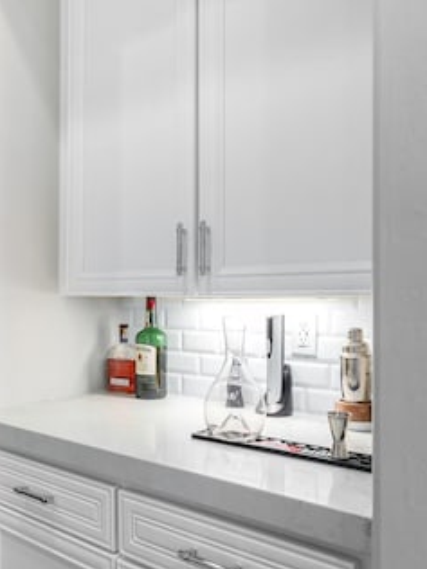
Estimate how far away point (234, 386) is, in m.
1.70
